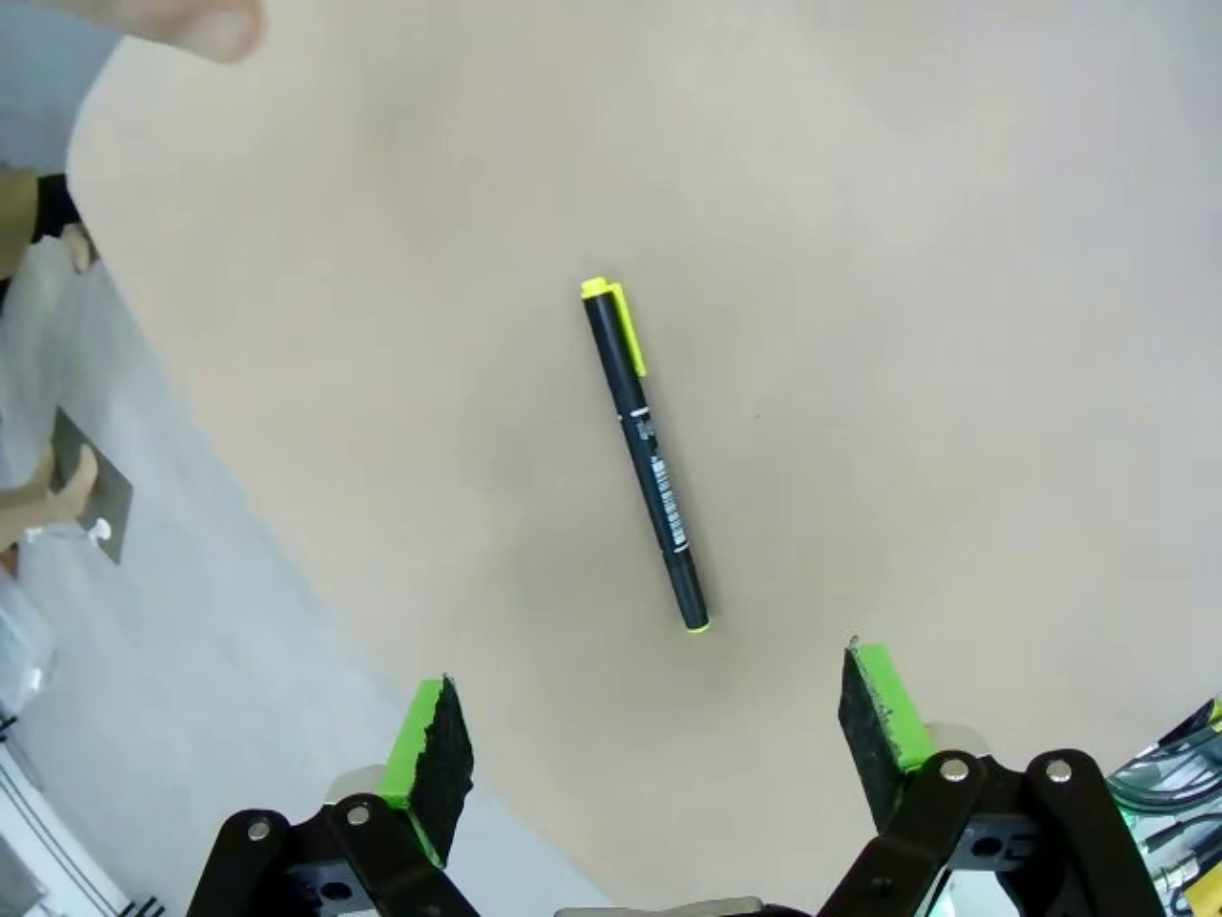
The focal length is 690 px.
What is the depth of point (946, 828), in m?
0.08
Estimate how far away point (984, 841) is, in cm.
8.9
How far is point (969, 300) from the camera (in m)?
0.21
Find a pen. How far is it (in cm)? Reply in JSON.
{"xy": [648, 453], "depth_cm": 24.3}
